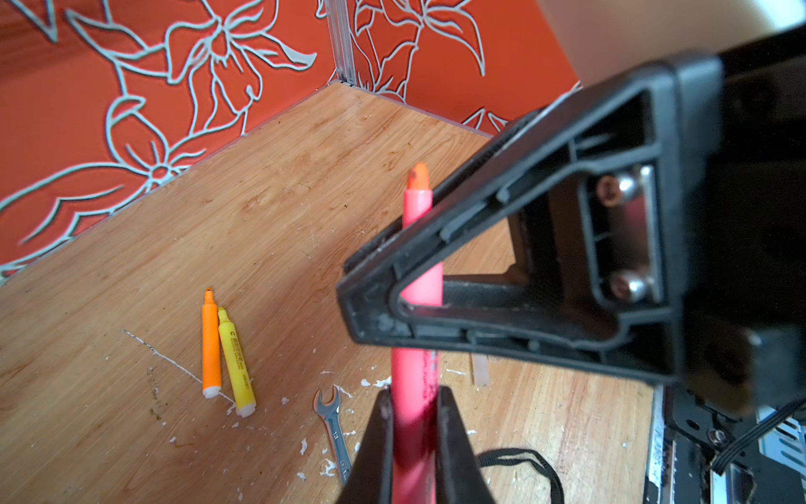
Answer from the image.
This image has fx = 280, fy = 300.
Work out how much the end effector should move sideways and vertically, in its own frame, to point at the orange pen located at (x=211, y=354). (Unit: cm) left by 20.6 cm and down by 14.3 cm
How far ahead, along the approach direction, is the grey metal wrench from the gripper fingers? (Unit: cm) approximately 11.8 cm
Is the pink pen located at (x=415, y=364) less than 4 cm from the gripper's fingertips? yes
